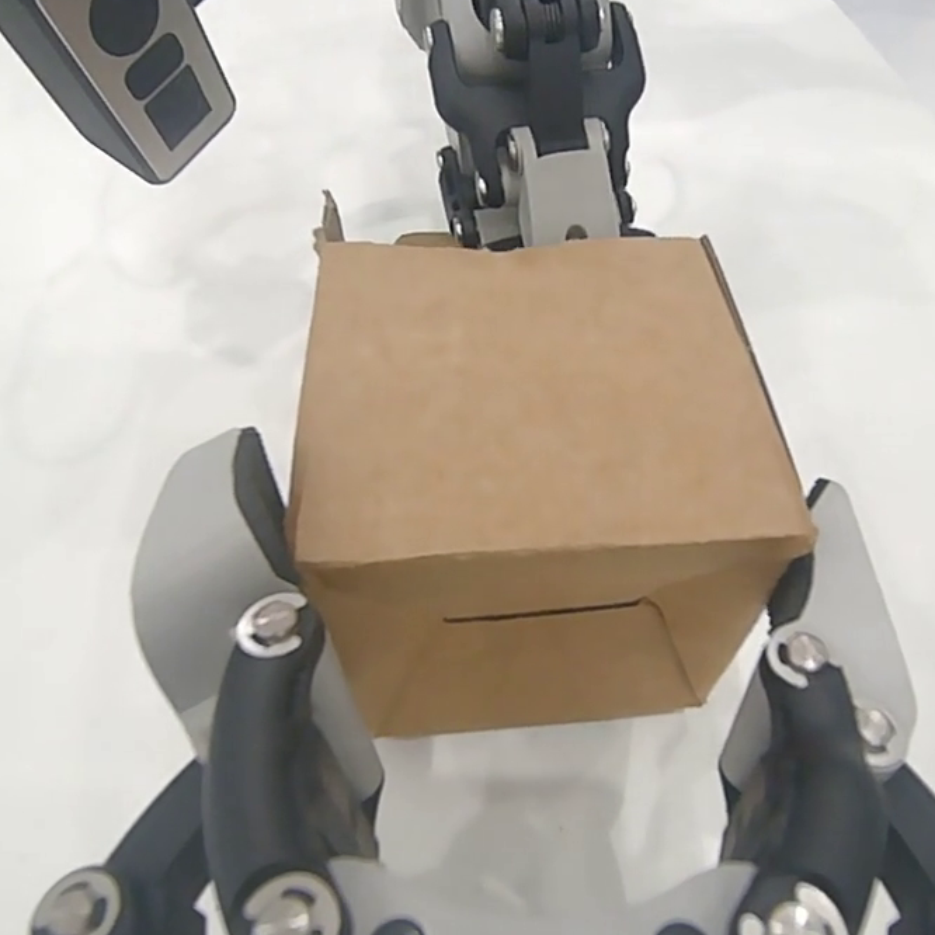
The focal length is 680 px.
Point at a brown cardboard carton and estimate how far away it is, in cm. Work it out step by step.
Pixel: (549, 508)
Endpoints: (290, 490), (798, 483)
Apparent size = sqrt((798 - 290)^2 + (490 - 483)^2) = 508 px
Actual size ≈ 8.1 cm
Distance from the camera = focal length * actual size / apparent size = 680 * 8.1 / 508 = 10.8 cm
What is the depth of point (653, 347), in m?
0.125
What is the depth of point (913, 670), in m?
0.180
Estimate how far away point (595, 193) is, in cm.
14.5
